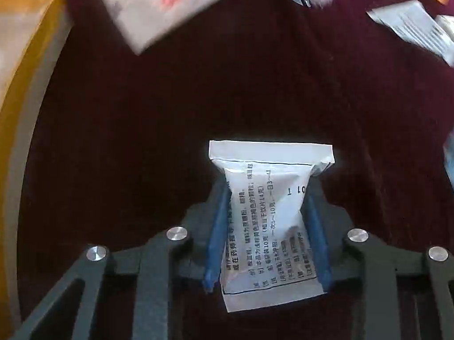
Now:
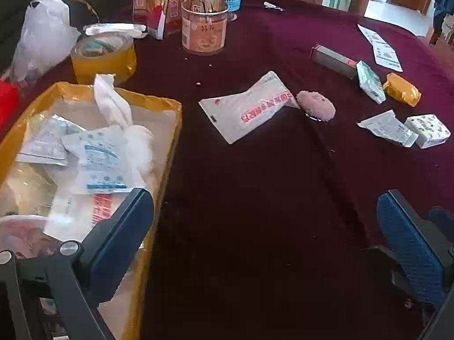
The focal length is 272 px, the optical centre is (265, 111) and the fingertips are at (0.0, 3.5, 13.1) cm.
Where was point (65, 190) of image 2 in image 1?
out of view
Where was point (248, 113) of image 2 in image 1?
out of view
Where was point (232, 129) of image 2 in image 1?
[144, 22]
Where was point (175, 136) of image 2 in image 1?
[38, 48]
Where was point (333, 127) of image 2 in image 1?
[330, 18]
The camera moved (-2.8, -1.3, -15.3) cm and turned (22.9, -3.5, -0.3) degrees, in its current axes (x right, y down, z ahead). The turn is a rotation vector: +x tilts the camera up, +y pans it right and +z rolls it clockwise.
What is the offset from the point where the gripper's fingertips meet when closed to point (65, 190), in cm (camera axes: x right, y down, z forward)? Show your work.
In image 1: out of view, so can't triangulate
Estimated depth ≈ 17.5 cm
Right of the camera ≈ -16.7 cm
Down from the camera ≈ 6.6 cm
Offset = (right, down, depth) − fingertips = (-16.7, 6.6, 17.5) − (0.0, 3.5, 13.1) = (-16.7, 3.1, 4.4) cm
Between the fingers? no
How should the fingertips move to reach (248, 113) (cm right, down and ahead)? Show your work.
In image 1: out of view, so can't triangulate
Estimated depth ≈ 33.6 cm
Right of the camera = (x − centre x) × depth ÷ focal length = (248 − 265) × 33.6 ÷ 272 = -2.1 cm
Down from the camera = (y − centre y) × depth ÷ focal length = (113 − 111) × 33.6 ÷ 272 = 0.2 cm
Offset = (right, down, depth) − fingertips = (-2.1, 0.2, 33.6) − (0.0, 3.5, 13.1) = (-2.1, -3.3, 20.5) cm
Between the fingers? no
